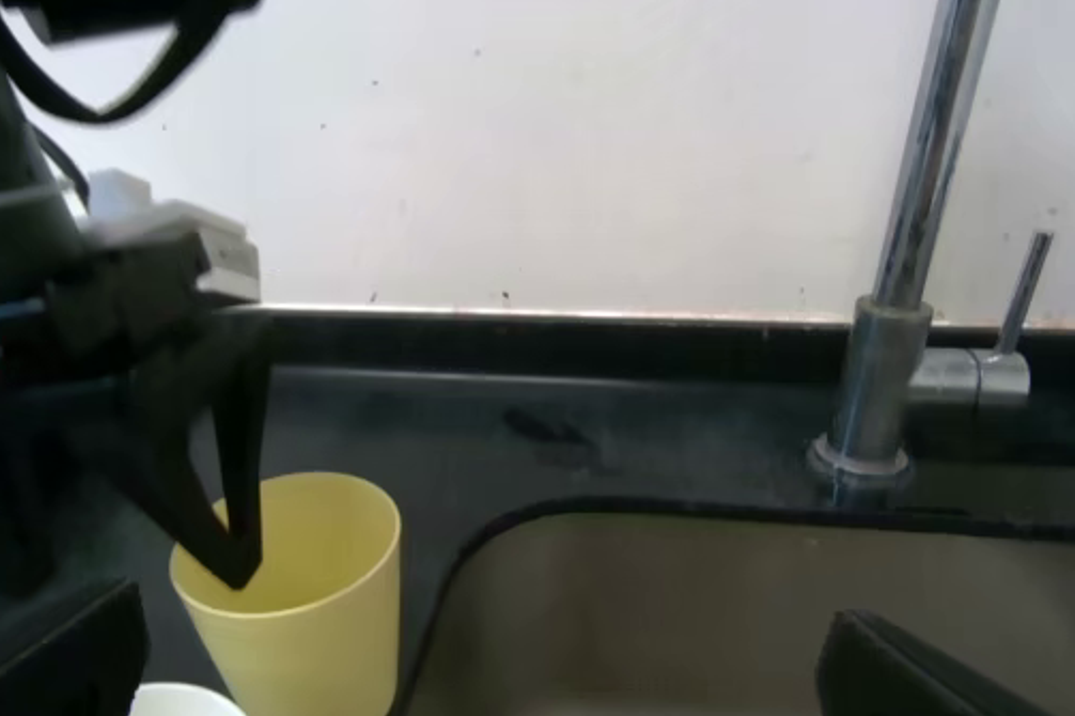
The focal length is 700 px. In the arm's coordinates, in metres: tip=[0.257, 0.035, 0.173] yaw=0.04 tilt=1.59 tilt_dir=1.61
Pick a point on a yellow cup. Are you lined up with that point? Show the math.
Yellow cup: pixel (302, 631)
Going straight down, the gripper lands: below the image
Offset right in the image ≈ -0.064 m
Offset up in the image ≈ 0.086 m
Image right, in the arm's axes = (cos(yaw), sin(yaw)) = (cos(0.04), sin(0.04)) = (0.999, 0.040)
Image up, in the arm's axes = (-sin(yaw), cos(yaw)) = (-0.040, 0.999)
Move = offset right × image right + offset up × image up = -0.064 × (0.999, 0.040) + 0.086 × (-0.040, 0.999) = (-0.067, 0.083) m
Target = tip + move = (0.257, 0.035) + (-0.067, 0.083) = (0.190, 0.118) m
Length of the move = √((-0.067)² + 0.083²) = 0.107 m
Lined up (within 0.02 m)? 0.107 ≥ 0.02, so no
